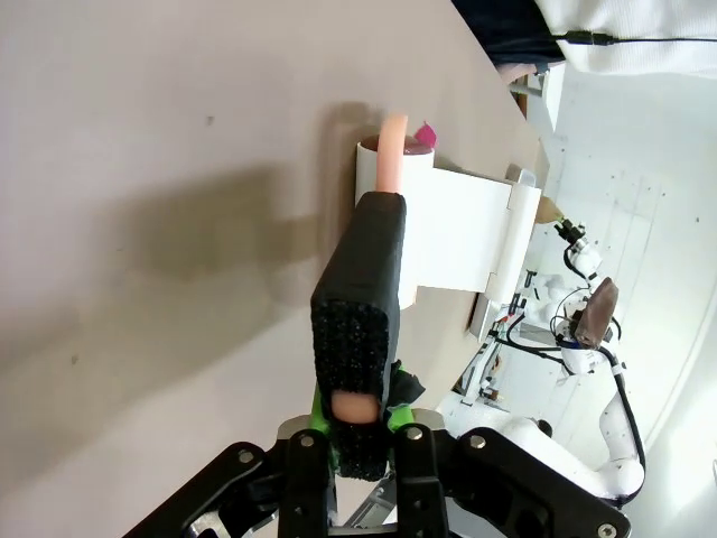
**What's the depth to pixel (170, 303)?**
approx. 5.7 in

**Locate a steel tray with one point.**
not in frame

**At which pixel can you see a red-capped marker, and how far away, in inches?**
not found

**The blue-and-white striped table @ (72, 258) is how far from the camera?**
not in view

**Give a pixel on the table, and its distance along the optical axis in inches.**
(136, 168), 4.4 in

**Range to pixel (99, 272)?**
approx. 4.4 in

